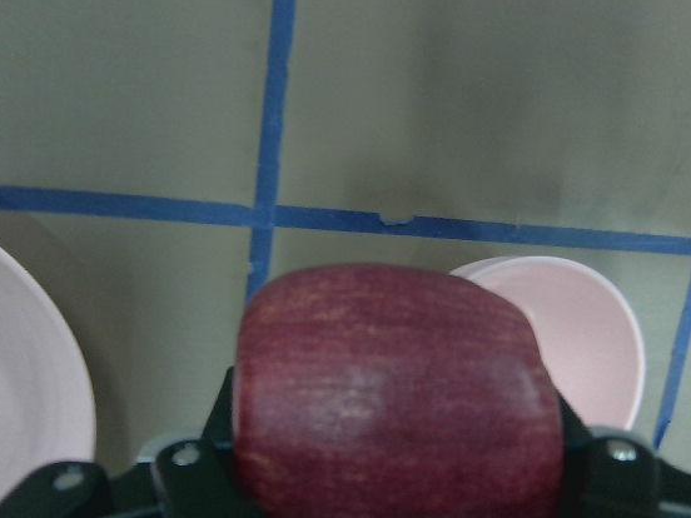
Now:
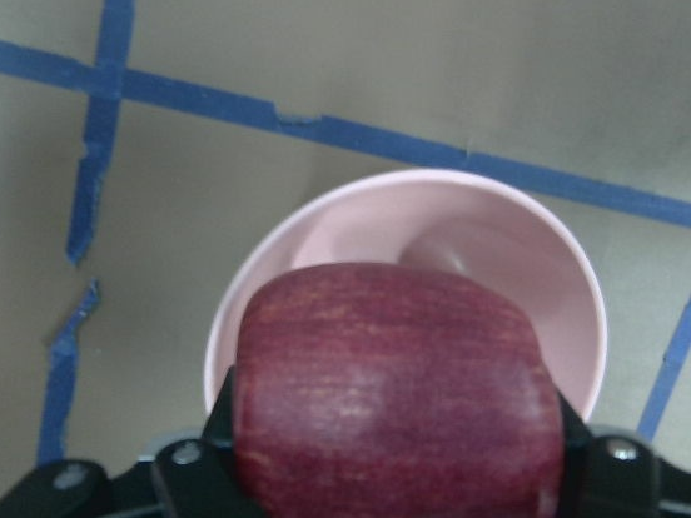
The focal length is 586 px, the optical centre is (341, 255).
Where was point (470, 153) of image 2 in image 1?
[517, 226]
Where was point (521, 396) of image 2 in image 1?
moved
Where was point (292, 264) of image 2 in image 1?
hidden
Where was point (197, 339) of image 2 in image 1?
hidden
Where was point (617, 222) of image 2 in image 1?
[625, 258]
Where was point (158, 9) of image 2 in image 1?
[295, 161]
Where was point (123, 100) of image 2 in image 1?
[275, 228]
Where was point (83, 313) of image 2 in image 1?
hidden
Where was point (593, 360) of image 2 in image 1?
[634, 366]
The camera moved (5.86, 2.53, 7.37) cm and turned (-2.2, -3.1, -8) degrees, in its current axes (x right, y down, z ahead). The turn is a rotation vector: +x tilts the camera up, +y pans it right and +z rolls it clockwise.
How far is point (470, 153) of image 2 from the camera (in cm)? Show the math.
In image 1: (517, 226)
Lens distortion: small
With the camera's turn undone = (517, 226) rotated by (2.2, 3.1, 8) degrees = (556, 230)
Disparity in x = 556 - 470 = 86 px
Pixels from centre = 556 - 341 = 215 px
Depth = (focal length * move right - pixels from centre * move ahead) / disparity = (586 * 5.86 - 215 * 7.37) / 86 = (3433.96 - 1584.55) / 86 = 1849.41 / 86 = 21.5 cm
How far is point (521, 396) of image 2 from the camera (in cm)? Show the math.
In image 1: it moved, so can't triangulate
Depth ~ 11.6 cm
